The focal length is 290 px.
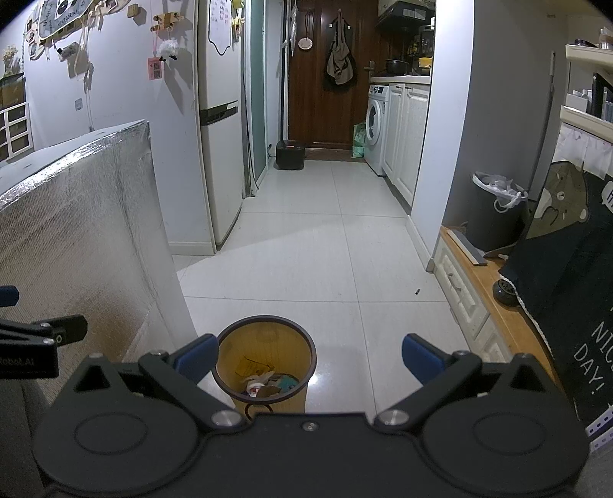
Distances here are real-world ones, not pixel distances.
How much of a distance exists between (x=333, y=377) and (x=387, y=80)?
2.131 metres

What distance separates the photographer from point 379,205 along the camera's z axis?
191.6 cm

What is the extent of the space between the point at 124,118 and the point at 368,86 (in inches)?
100.93

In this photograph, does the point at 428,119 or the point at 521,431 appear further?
the point at 428,119

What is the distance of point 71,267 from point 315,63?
3044 mm

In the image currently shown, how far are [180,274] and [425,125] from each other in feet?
4.791

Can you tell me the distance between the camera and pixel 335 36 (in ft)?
7.466

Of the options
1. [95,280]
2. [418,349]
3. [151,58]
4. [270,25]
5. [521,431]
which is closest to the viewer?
[521,431]

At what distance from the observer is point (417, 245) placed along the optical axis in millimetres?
1464

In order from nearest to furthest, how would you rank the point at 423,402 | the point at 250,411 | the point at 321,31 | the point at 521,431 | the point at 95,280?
the point at 521,431 → the point at 423,402 → the point at 95,280 → the point at 250,411 → the point at 321,31

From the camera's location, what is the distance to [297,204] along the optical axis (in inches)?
74.42

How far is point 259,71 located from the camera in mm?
1724

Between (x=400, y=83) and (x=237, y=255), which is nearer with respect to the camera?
(x=237, y=255)

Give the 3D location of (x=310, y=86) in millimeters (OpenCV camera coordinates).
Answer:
(-29, -1905, 2611)

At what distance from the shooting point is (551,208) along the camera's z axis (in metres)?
0.606

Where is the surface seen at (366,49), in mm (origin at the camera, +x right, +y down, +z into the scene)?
(565, -2307, 2371)

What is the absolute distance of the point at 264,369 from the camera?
77.6 cm

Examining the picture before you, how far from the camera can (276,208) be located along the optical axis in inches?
72.22

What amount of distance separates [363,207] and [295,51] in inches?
77.69

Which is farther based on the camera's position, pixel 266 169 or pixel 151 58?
pixel 266 169

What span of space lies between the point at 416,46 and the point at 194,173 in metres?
2.502

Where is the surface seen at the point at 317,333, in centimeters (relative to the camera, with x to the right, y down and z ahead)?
(1.2, 24.6, 101.2)

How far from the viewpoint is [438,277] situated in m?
1.266
